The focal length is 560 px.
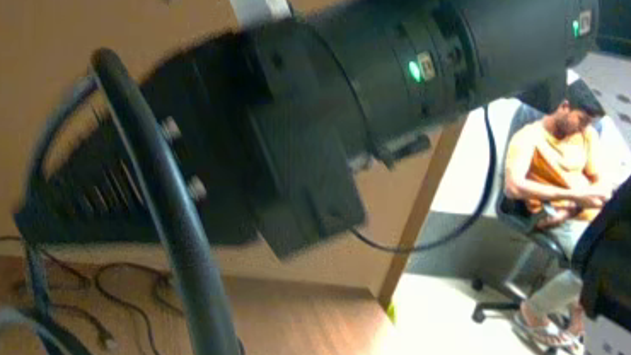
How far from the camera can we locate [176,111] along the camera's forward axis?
0.544 ft

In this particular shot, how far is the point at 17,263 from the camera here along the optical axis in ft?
2.76

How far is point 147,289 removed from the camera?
2.879ft

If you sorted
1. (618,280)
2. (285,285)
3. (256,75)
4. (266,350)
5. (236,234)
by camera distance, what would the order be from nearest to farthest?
(256,75)
(236,234)
(618,280)
(266,350)
(285,285)

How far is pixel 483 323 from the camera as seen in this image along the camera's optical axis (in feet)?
9.66

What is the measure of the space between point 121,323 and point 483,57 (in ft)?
2.39

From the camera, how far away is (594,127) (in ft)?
9.24

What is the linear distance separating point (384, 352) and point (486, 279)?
2.61 m

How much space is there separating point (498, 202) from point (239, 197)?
115.13 inches

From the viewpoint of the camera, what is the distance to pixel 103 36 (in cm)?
77.0

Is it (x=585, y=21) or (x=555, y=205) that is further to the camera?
(x=555, y=205)

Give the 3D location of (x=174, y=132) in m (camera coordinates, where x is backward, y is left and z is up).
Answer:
(-0.167, 0.044, 0.014)

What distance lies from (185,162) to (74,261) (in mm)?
824

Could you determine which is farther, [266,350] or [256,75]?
[266,350]

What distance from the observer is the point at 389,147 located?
197 millimetres

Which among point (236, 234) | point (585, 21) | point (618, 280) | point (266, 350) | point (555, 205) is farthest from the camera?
point (555, 205)

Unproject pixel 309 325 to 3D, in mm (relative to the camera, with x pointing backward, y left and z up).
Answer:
(-916, 12, -244)

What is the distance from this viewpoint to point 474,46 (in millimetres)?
188

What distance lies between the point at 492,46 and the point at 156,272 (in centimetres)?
83.9

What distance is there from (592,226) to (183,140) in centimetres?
35.5

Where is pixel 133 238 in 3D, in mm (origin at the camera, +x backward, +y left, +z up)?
(-175, 60, -20)

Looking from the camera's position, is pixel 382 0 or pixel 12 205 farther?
pixel 12 205

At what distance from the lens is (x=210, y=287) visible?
0.08 meters
